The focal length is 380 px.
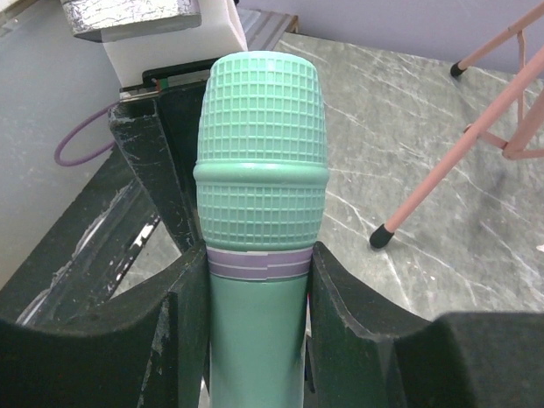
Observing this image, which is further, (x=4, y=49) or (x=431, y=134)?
(x=4, y=49)

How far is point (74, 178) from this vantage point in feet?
1.671

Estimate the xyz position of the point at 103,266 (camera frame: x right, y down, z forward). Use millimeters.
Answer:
(-192, 72, 435)

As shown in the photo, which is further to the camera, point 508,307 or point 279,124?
point 508,307

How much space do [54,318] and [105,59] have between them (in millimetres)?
459

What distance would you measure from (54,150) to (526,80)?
575 millimetres

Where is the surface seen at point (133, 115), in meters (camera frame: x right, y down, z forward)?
(-0.058, -0.037, 0.160)

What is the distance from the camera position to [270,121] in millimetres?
107

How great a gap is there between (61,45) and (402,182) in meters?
0.649

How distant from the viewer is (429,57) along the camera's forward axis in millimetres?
672

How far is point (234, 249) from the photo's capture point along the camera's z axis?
117mm

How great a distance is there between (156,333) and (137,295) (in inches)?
0.91

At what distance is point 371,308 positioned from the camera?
82mm

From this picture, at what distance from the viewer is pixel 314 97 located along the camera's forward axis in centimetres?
11.3

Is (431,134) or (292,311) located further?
(431,134)

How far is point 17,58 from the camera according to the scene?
681 mm

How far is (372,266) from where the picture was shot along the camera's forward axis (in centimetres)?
42.3

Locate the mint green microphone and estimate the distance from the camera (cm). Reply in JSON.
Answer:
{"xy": [259, 170], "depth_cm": 10.6}
